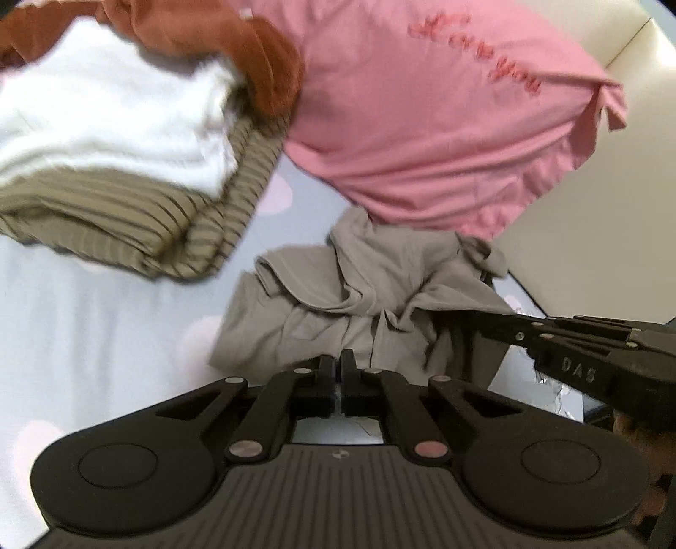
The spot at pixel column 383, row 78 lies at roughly 29.1 centimeters from the camera.
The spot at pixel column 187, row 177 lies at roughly 19.8 centimeters from the camera.
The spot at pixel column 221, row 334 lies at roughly 21.2 centimeters from the camera.
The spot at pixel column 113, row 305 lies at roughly 18.5 centimeters from the camera.
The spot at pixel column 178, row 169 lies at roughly 19.6 centimeters from the camera.
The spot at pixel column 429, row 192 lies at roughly 33.6 centimeters from the camera.
